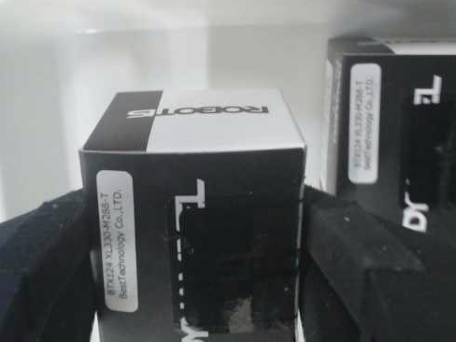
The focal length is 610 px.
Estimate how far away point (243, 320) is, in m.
0.134
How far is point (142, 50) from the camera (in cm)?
23.2
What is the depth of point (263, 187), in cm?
12.2
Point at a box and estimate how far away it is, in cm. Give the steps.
Location: (193, 173)
Edge pixels: (92, 230), (300, 230)
Apparent span = 300 − 92 = 208 px
Real span ≈ 4.4 cm
Distance = focal length × real span ÷ apparent span = 610 × 4.4 ÷ 208 = 12.9 cm
